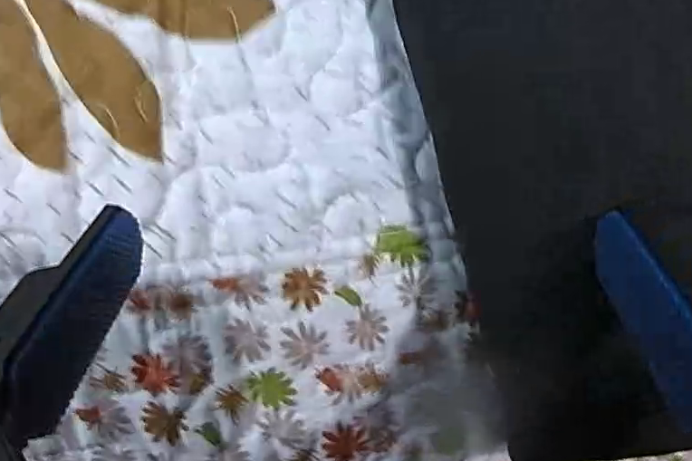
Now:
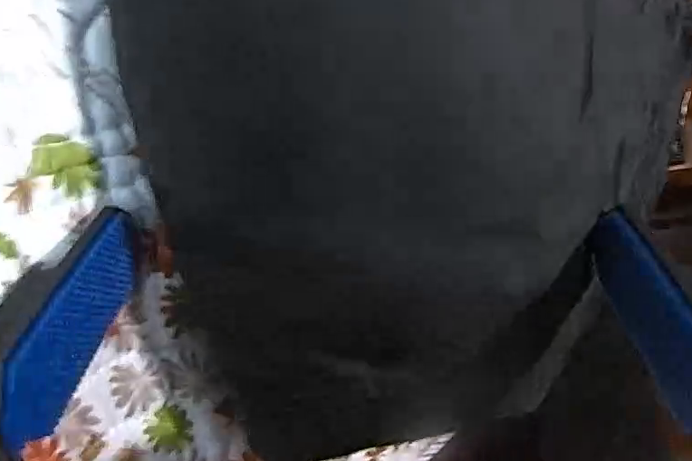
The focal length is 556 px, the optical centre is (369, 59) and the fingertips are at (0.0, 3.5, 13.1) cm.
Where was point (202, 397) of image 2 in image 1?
[480, 416]
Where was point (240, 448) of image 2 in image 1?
[500, 460]
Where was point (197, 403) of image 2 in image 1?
[475, 420]
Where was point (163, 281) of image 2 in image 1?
[467, 328]
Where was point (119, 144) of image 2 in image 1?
[441, 231]
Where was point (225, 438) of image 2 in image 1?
[491, 450]
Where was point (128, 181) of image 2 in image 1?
[447, 257]
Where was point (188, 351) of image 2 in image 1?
[476, 381]
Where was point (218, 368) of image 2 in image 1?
[495, 394]
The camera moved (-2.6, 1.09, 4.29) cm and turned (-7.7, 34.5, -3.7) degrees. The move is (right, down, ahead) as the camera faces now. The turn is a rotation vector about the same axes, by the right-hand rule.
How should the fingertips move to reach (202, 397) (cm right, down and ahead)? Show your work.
Same point in image 1: (480, 416)
Lens distortion: too large to triangulate
Depth ≈ 11.3 cm
Right of the camera ≈ -4.1 cm
Down from the camera ≈ 8.2 cm
Offset = (right, down, depth) − fingertips = (-4.1, 8.2, 11.3) − (0.0, 3.5, 13.1) = (-4.1, 4.7, -1.8) cm
Between the fingers? no
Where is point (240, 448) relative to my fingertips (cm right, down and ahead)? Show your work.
Same point in image 1: (500, 460)
Lens distortion: too large to triangulate
Depth ≈ 11.8 cm
Right of the camera ≈ -3.4 cm
Down from the camera ≈ 10.3 cm
Offset = (right, down, depth) − fingertips = (-3.4, 10.3, 11.8) − (0.0, 3.5, 13.1) = (-3.4, 6.8, -1.3) cm
Between the fingers? no
